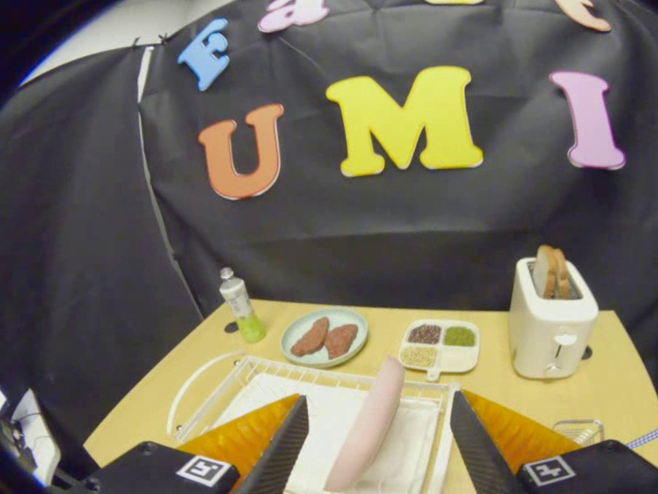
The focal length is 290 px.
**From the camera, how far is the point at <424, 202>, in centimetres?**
Estimated at 66 cm.

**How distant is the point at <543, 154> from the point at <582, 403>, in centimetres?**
Straight line: 60 cm.

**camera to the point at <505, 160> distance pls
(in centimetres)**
I'd estimate 55 cm.

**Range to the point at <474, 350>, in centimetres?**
About 48 cm.

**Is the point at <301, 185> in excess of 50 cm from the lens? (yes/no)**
yes

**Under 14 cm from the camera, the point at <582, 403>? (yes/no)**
no

